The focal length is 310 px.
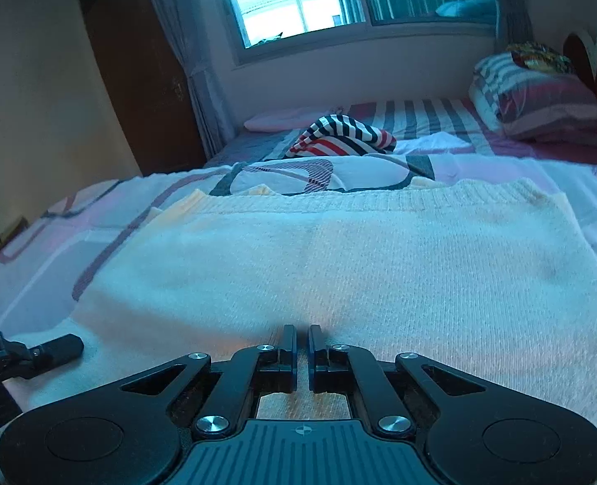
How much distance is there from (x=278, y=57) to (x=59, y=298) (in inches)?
68.21

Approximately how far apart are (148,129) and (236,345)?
244.7 centimetres

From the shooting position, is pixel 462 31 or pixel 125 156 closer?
pixel 462 31

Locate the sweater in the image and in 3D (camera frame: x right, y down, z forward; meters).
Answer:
[345, 272], at (0.029, 0.018, 0.192)

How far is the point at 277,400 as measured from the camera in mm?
120

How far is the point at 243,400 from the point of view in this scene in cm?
6.3

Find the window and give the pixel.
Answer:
(345,2)

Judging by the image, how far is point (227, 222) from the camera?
0.28 metres

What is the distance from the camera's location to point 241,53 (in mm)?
1663

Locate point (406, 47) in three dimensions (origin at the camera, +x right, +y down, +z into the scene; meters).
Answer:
(0.561, -1.040, 1.337)

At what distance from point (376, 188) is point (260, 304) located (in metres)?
0.15

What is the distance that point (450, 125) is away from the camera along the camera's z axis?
1.07 meters

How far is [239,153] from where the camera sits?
1376mm

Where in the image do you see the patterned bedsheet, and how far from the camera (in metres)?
(55, 238), 0.402 metres

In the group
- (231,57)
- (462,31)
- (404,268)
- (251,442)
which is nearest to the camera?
(251,442)

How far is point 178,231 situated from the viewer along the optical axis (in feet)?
0.94

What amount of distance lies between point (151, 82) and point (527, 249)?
235.7cm

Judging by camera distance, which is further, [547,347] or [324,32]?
[324,32]

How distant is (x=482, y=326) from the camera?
5.24 inches

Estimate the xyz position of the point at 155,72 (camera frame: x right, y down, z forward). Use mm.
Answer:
(-991, -1202, 1777)
